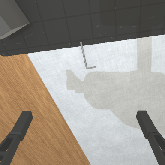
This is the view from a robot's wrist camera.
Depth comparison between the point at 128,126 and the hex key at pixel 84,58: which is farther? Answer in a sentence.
It's the point at 128,126.
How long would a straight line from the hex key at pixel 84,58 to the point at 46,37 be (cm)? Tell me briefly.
About 7.3 cm apart.
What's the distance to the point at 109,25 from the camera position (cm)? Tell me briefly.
Approximately 20.0 cm.
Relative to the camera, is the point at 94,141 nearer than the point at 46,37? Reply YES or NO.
NO.
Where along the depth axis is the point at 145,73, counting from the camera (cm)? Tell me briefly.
Estimated at 24.7 cm.
